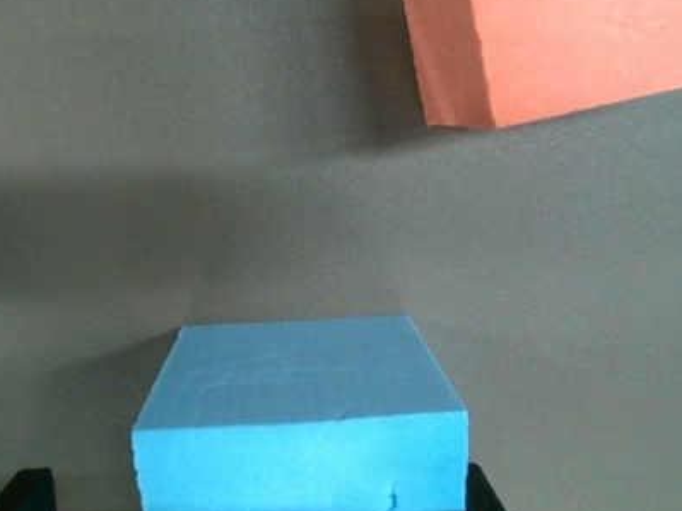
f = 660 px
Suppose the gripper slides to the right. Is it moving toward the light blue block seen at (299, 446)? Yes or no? Yes
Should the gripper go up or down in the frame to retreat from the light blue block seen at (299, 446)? Down
